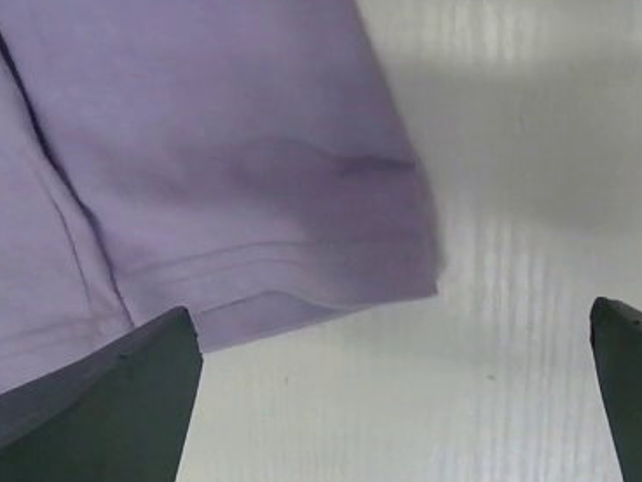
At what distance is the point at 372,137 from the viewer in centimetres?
21.5

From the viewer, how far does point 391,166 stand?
0.707ft

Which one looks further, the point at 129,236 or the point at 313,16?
the point at 129,236

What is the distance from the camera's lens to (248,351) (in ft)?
0.83

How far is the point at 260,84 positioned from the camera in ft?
0.73

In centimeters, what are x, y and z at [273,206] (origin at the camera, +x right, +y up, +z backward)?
(-1.6, 1.2, -23.3)

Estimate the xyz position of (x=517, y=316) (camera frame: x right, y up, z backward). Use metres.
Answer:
(0.065, -0.025, -0.216)

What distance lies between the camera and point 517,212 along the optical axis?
207 millimetres

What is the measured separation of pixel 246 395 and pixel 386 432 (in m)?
0.06

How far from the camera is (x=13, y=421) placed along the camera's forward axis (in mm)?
89

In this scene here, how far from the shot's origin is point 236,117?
0.749ft

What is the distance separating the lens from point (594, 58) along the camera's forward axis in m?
0.19

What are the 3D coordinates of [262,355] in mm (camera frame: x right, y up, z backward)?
(-21, -42, -253)

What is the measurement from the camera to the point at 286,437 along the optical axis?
0.26m

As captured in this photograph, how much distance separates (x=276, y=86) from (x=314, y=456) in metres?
0.14

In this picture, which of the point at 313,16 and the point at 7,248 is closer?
the point at 313,16

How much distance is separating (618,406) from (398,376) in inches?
4.60

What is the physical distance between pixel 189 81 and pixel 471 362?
13.5cm

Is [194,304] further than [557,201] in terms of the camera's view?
Yes

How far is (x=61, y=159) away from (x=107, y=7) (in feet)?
0.19
